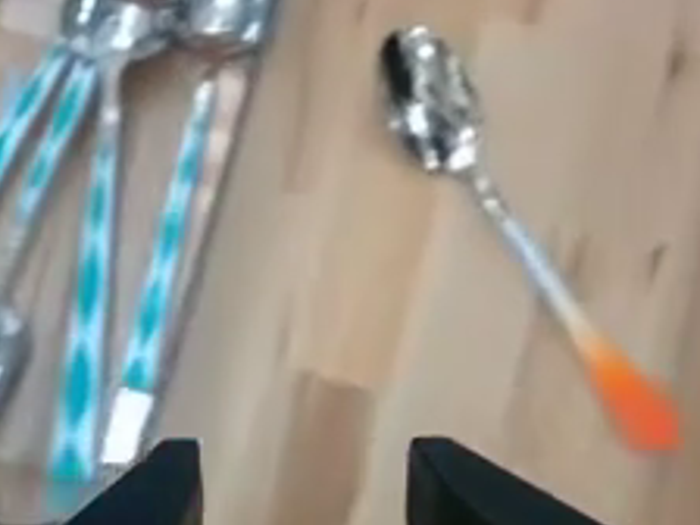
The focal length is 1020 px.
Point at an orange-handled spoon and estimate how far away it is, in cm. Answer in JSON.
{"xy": [429, 92], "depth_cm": 35.3}
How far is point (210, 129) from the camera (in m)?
0.374
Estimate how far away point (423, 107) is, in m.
0.354
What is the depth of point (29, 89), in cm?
36.5
